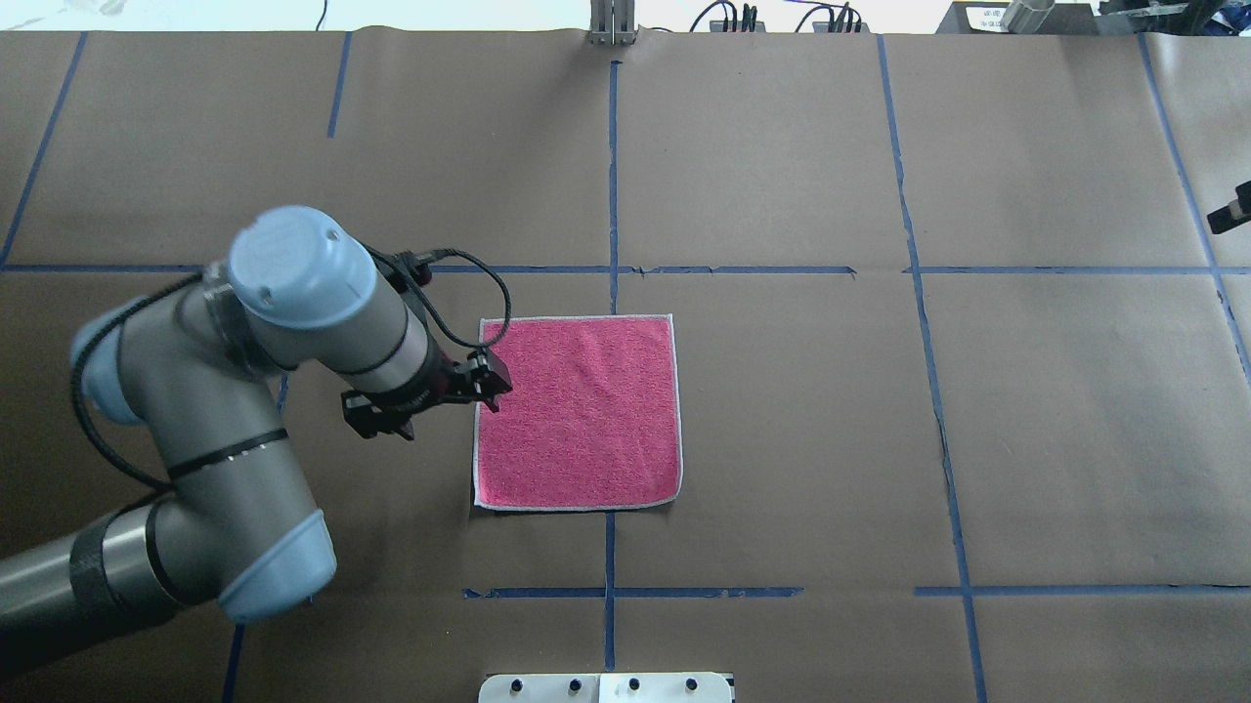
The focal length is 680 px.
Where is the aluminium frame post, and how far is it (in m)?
(612, 21), 0.991 m
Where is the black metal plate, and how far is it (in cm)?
(963, 18), 110.7 cm
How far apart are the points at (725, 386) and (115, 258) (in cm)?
80.9
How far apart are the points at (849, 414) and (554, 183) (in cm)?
49.6
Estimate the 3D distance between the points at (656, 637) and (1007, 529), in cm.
42.1
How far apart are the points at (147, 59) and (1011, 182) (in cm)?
126.7
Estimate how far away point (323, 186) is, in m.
0.934
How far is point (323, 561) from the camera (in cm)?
46.4
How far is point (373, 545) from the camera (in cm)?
77.0
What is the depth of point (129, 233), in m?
0.906
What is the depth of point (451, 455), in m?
0.813
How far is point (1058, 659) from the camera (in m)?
0.739
